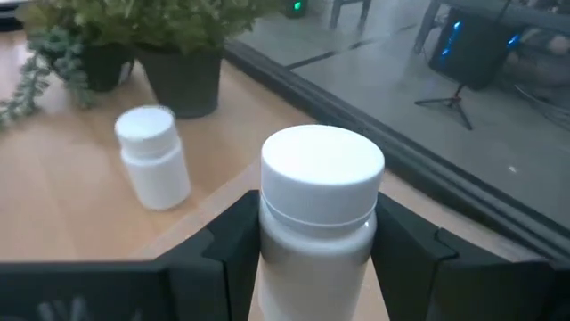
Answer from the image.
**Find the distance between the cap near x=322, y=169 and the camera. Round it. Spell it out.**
Three inches.

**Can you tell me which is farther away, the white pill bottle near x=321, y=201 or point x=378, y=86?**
Point x=378, y=86.

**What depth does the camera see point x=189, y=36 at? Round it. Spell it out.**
Eight inches.

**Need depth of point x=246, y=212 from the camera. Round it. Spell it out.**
Three inches.

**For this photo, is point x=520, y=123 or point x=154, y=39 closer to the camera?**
Point x=154, y=39.

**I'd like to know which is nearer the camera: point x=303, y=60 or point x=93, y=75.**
Point x=93, y=75.

